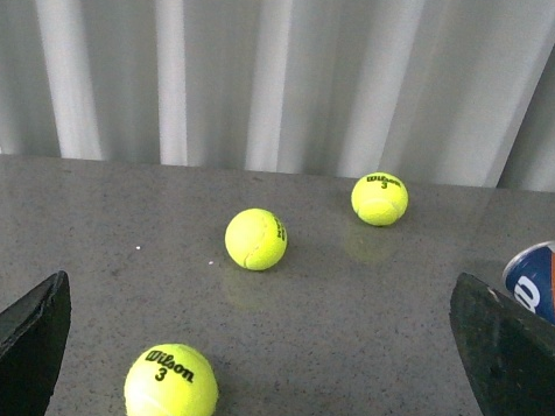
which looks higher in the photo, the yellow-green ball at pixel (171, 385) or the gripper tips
the gripper tips
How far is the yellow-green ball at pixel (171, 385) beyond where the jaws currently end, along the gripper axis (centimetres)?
about 13.2 centimetres
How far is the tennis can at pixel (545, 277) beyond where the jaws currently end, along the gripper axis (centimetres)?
about 24.0 centimetres
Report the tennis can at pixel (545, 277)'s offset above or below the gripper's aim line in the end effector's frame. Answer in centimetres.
down: 20.0 centimetres
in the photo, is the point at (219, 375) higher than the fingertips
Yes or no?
no
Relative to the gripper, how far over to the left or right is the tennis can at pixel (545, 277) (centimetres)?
right: 28.6 centimetres
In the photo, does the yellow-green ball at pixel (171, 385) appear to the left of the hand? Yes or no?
yes
